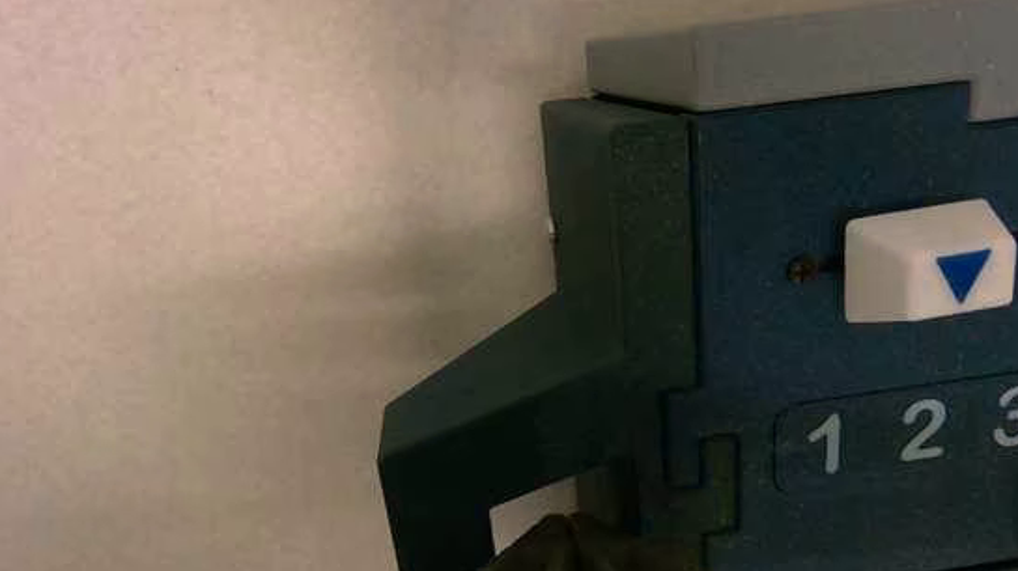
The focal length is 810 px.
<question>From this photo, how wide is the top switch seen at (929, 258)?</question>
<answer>I'd say 1.3 centimetres.</answer>
